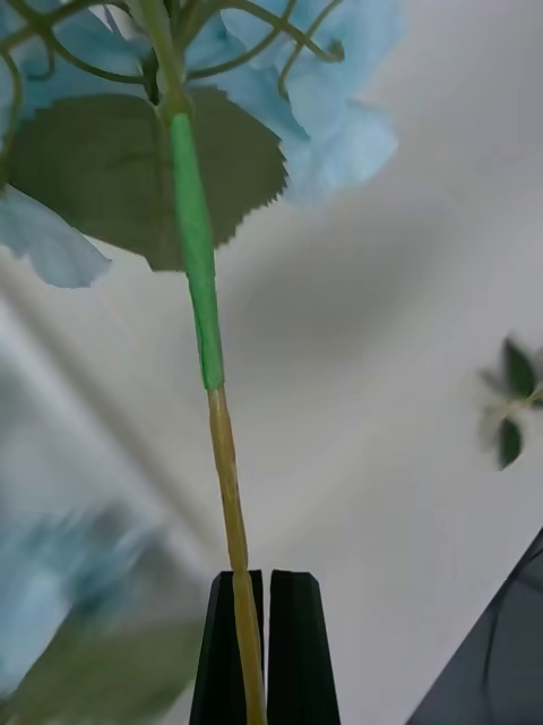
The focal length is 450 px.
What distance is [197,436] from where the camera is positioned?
332 millimetres

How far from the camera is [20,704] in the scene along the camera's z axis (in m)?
0.280

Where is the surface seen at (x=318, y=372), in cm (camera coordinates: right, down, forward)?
(4.0, 0.7, 35.8)

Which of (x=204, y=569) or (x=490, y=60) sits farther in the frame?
(x=490, y=60)

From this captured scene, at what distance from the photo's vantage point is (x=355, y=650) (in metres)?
0.352

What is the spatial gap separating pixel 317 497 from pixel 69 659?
0.663 ft

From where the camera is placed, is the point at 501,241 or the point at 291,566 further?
the point at 501,241

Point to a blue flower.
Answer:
(191, 147)

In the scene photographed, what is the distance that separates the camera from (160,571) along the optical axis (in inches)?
12.53

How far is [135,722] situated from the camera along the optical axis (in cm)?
29.6

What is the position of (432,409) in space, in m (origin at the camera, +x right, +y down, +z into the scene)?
(0.141, 0.040, 0.381)

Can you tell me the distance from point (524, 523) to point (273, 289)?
1.012ft

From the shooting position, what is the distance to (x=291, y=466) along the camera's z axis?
0.348m

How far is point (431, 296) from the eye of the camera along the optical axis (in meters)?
0.387

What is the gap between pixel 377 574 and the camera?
0.360 meters

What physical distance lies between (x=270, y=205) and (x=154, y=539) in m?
0.270

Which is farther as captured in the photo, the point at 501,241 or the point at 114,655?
the point at 501,241

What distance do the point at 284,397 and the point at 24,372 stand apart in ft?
0.617
